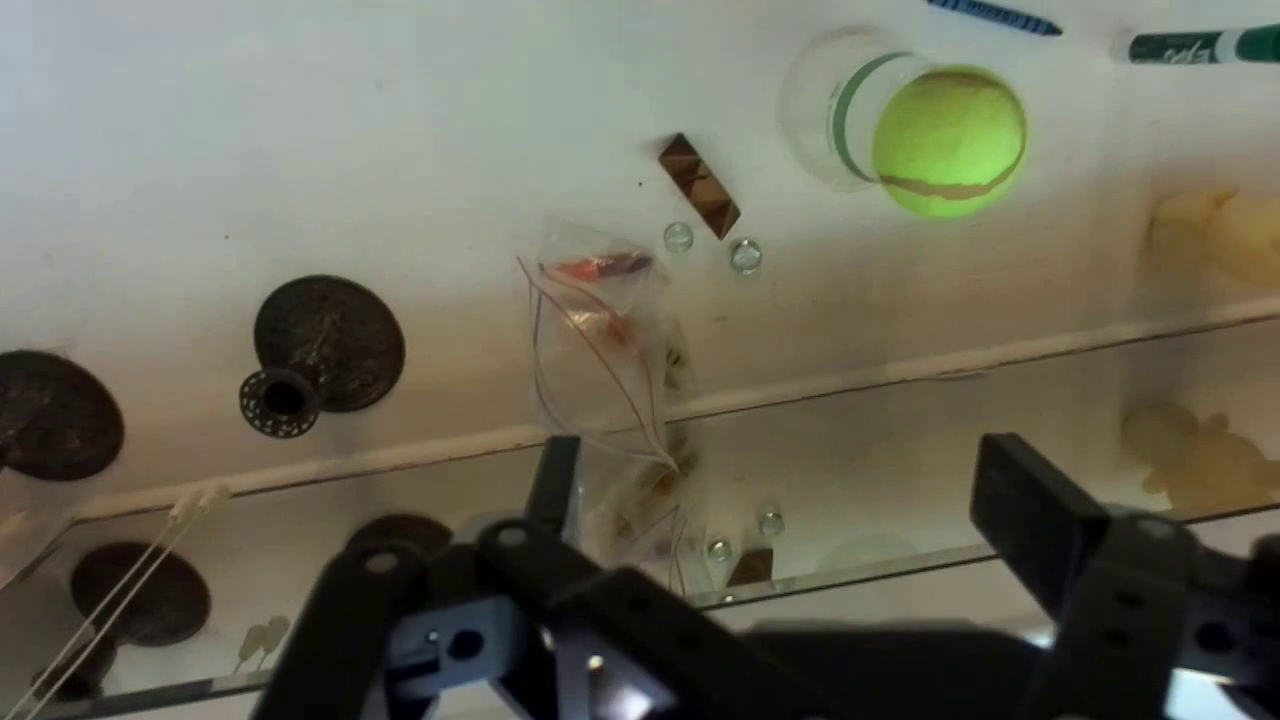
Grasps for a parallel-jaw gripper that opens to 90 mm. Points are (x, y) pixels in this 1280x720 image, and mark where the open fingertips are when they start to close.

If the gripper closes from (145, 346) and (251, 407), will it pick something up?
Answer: No

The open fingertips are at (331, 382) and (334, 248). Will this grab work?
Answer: No

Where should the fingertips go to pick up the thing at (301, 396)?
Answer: [[248, 348], [342, 416]]

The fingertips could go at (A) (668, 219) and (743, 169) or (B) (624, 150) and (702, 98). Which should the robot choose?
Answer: A

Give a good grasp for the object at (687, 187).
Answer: [[672, 209], [729, 165]]

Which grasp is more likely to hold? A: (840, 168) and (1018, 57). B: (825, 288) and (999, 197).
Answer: A

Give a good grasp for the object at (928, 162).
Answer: [[906, 234], [969, 38]]

